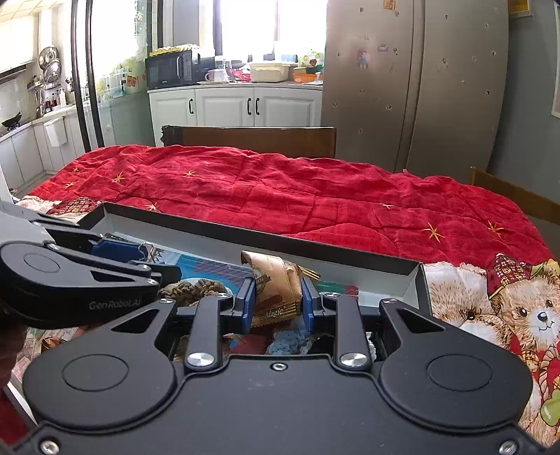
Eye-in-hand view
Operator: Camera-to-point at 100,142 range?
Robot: 146.9 cm.
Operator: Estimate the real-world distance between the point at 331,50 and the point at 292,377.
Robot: 122.7 cm.
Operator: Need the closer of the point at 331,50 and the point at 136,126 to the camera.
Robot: The point at 331,50.
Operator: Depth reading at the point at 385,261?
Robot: 18.8 cm.
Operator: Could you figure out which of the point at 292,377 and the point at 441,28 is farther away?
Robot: The point at 441,28.
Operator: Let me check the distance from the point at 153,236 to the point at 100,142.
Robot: 177.1 cm.
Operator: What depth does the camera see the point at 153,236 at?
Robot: 23.5 cm.
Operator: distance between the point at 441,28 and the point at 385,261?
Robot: 121.3 cm.
